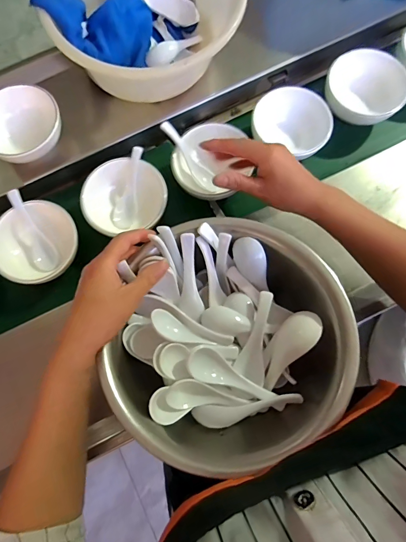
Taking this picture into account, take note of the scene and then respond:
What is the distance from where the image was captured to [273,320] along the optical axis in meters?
0.39

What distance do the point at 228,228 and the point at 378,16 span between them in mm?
512

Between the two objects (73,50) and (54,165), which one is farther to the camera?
(54,165)

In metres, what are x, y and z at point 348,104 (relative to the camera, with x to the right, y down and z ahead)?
(0.234, -0.270, 0.588)

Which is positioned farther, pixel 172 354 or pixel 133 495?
pixel 133 495

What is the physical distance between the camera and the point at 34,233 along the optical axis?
0.47 m

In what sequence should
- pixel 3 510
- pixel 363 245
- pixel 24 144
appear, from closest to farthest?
pixel 3 510 < pixel 363 245 < pixel 24 144

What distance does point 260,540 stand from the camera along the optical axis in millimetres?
208

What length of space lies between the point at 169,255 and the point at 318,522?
0.852 ft

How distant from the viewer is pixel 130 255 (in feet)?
1.20

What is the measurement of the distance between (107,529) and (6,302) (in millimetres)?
1011

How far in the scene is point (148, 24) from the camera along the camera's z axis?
1.707 feet

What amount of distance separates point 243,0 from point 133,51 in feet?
0.55

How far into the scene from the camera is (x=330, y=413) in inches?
11.95

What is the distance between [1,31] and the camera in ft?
5.48

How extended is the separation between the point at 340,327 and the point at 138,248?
22.3 centimetres

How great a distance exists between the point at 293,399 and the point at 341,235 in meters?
0.19

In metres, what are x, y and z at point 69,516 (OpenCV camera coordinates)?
(-0.125, 0.230, 0.291)

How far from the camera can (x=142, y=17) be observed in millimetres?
511

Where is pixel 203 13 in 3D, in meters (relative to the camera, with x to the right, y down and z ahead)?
(-0.003, -0.395, 0.541)

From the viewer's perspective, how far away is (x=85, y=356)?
0.29 m

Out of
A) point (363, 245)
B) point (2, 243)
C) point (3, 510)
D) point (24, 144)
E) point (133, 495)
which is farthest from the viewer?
point (133, 495)

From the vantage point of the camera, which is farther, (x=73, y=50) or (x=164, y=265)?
(x=73, y=50)
